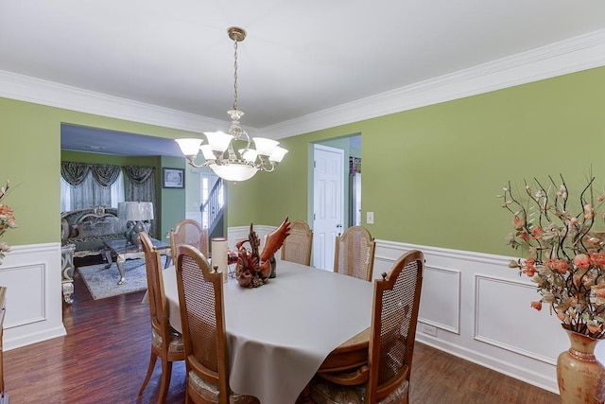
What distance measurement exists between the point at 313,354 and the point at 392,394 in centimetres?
49

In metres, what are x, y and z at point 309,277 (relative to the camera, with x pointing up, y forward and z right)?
(-0.57, 2.17, 0.05)

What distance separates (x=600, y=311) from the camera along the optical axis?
1309 millimetres

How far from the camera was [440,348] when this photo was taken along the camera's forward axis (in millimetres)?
2617

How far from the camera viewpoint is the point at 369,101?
3.13 metres

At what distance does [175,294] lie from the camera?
1762 mm

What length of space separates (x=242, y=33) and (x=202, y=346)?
187 cm

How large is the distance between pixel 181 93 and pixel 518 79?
304 cm

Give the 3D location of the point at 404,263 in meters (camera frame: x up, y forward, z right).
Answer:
(-0.26, 1.21, 0.43)

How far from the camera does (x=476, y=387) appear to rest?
2.10 metres

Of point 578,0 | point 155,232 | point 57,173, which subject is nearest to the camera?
point 578,0

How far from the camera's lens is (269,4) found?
161 cm

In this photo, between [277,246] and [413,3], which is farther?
[277,246]

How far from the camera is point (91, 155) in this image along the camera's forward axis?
7184 millimetres

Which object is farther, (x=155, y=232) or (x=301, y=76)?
(x=155, y=232)

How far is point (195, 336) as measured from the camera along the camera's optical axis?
1425mm

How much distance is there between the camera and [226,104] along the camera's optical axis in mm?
3336

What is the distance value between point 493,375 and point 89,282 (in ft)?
17.4

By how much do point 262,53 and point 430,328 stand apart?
111 inches

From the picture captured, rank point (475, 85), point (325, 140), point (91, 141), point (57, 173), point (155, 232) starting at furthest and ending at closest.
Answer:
point (155, 232) → point (91, 141) → point (325, 140) → point (57, 173) → point (475, 85)

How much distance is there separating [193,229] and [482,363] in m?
2.88

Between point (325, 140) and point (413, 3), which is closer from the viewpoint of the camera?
point (413, 3)

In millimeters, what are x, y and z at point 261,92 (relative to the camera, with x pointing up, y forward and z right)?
(1127, 2947, -423)
